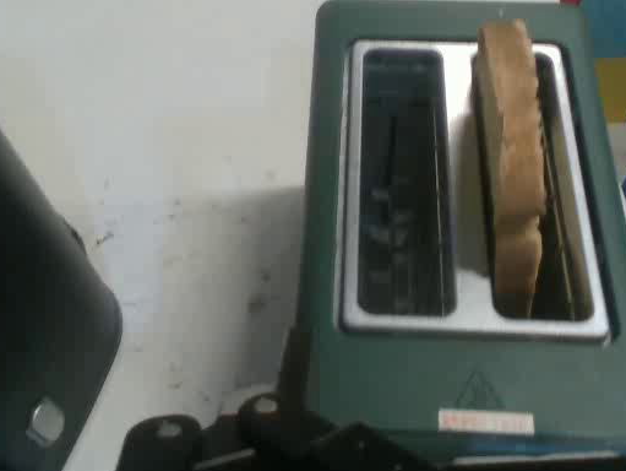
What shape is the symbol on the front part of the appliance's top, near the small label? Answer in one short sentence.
The symbol is a triangle.

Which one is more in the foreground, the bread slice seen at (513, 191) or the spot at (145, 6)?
Looks like the bread slice seen at (513, 191).

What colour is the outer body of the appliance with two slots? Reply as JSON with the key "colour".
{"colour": "green"}

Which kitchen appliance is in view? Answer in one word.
Toaster

